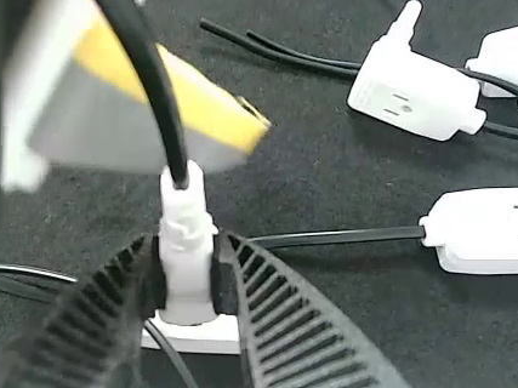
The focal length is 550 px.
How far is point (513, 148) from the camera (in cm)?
24.8
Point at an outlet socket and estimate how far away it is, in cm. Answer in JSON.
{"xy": [508, 228], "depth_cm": 20.4}
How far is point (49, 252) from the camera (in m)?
0.21
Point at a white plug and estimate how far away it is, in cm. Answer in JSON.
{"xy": [187, 273], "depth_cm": 12.2}
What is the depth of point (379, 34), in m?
0.28
